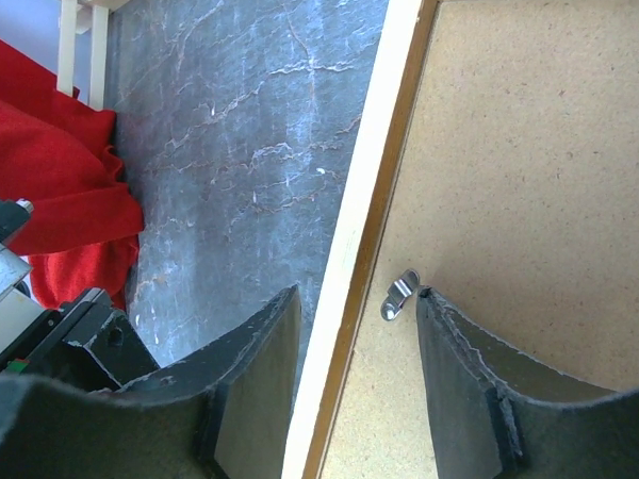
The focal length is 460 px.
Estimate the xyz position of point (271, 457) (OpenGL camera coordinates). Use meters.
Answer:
(-0.010, -0.046, -0.097)

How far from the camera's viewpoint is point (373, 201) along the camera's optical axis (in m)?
0.163

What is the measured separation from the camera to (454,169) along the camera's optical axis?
14.5 cm

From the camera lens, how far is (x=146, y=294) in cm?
39.4

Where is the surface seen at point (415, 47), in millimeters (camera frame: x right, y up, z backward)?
(32, 64, -151)

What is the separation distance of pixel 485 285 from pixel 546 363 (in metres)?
0.028

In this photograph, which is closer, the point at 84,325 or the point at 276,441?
the point at 276,441

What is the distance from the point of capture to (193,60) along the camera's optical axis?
1.080 ft

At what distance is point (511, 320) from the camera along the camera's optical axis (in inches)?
5.05

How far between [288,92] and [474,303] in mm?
152

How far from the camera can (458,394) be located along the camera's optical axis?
0.263 ft

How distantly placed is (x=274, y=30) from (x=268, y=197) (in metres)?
0.089

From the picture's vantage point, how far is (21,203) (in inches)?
6.30

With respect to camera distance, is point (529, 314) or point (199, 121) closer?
point (529, 314)

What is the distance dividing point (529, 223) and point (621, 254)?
25 millimetres

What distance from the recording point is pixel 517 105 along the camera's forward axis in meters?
0.128

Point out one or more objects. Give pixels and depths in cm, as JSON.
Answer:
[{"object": "small metal clip", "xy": [400, 294], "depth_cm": 16.0}]
